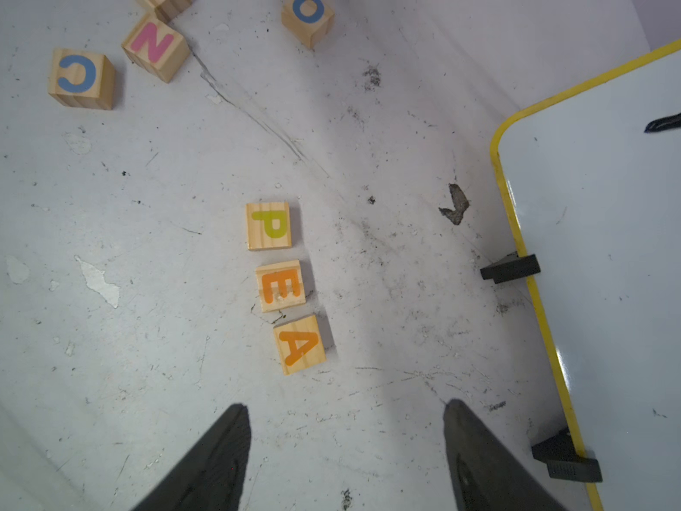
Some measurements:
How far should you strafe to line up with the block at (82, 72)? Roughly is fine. Left by 17 cm.
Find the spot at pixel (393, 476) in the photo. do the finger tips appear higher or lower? Higher.
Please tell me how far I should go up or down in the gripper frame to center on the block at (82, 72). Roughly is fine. Up by 10 cm.
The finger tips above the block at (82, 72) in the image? No.
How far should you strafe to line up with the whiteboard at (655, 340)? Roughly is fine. Right by 20 cm.
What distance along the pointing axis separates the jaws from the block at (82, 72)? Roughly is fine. Roughly 15 cm.
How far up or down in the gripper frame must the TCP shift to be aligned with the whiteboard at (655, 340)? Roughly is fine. Down by 4 cm.
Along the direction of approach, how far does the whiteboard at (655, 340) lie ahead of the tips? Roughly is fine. Roughly 8 cm.
